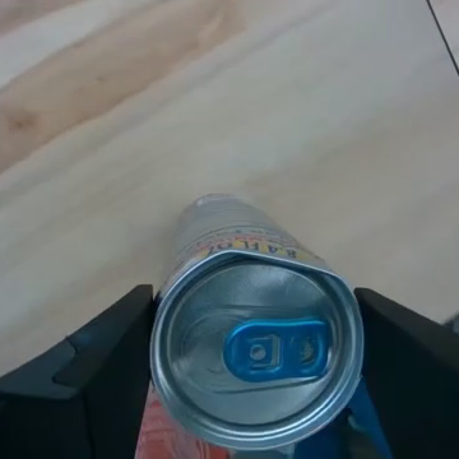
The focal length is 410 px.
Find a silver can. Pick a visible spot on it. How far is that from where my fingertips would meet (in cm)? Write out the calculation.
Where the fingertips would meet: at (254, 305), depth ≈ 11.0 cm
Silver can: at (256, 339), depth ≈ 9.7 cm
Ahead = object depth - fingertip depth = 9.7 - 11.0 = -1.3 cm
Right of the fingertips ≈ -0.1 cm
Down from the fingertips ≈ 0.6 cm
Straight-line distance = √(ahead² + right² + down²) = √((-1.3)² + (-0.1)² + 0.6²) = 1.4 cm
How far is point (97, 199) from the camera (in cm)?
21.7
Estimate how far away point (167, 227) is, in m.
0.223
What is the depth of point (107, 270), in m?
0.225
